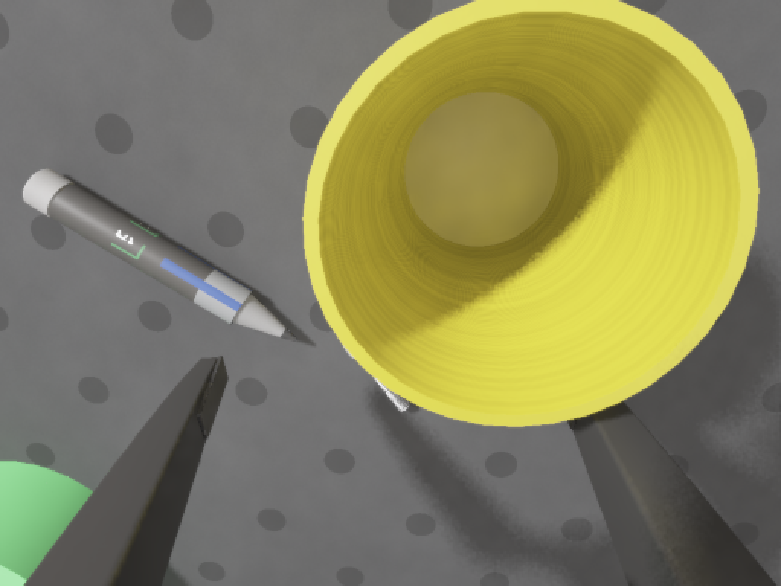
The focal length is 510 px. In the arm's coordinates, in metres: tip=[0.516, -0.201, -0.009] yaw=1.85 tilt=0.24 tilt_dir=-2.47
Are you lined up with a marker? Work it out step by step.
Marker: at (148, 252)
Going straight down, the gripper lands at: (398, 295)
Error right in the picture ≈ -0.091 m
Error up in the picture ≈ 0.022 m
Picture right, in the arm's axes = (cos(yaw), sin(yaw)) = (cos(1.85), sin(1.85)) = (-0.276, 0.961)
Picture up, in the arm's axes = (-sin(yaw), cos(yaw)) = (-0.961, -0.276)
Move = error right × picture right + error up × picture up = -0.091 × (-0.276, 0.961) + 0.022 × (-0.961, -0.276) = (0.004, -0.094) m
Target = tip + move = (0.516, -0.201) + (0.004, -0.094) = (0.520, -0.295) m
Length of the move = √(0.004² + (-0.094)²) = 0.094 m
Lined up (within 0.02 m)? 0.094 ≥ 0.02, so no
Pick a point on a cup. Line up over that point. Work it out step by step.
Cup: at (530, 209)
Going straight down, the gripper lands at: (398, 295)
Error right in the picture ≈ 0.048 m
Error up in the picture ≈ 0.035 m
Picture right, in the arm's axes = (cos(yaw), sin(yaw)) = (cos(1.85), sin(1.85)) = (-0.276, 0.961)
Picture up, in the arm's axes = (-sin(yaw), cos(yaw)) = (-0.961, -0.276)
Move = error right × picture right + error up × picture up = 0.048 × (-0.276, 0.961) + 0.035 × (-0.961, -0.276) = (-0.047, 0.036) m
Target = tip + move = (0.516, -0.201) + (-0.047, 0.036) = (0.469, -0.165) m
Length of the move = √((-0.047)² + 0.036²) = 0.059 m
Already lined up (within 0.02 m)? 0.059 ≥ 0.02, so no
